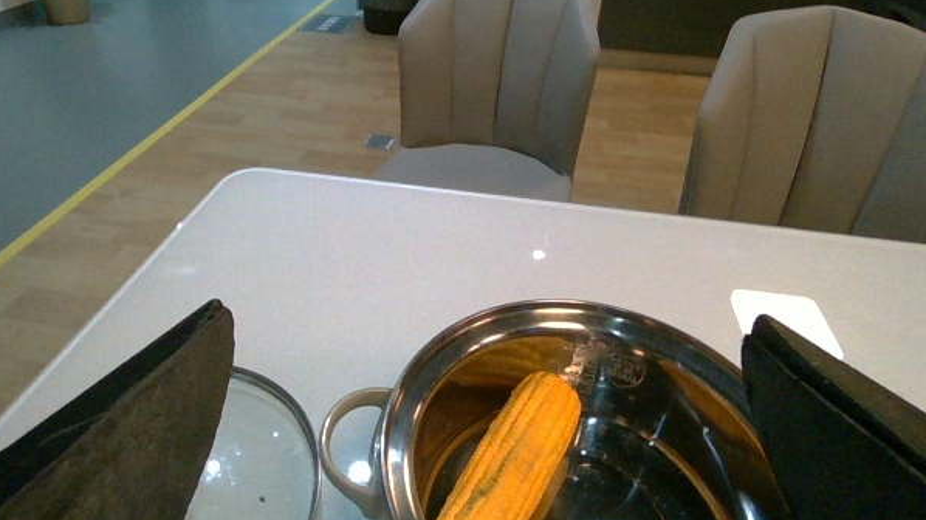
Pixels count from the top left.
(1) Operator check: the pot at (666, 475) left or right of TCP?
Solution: right
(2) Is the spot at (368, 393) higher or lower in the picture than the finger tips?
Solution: lower
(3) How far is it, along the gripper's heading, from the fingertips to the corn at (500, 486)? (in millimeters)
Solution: 149
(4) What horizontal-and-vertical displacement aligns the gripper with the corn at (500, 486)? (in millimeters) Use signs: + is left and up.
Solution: (-33, -256)
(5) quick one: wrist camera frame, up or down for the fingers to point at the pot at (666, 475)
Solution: down
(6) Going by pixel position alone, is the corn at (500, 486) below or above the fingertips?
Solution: below
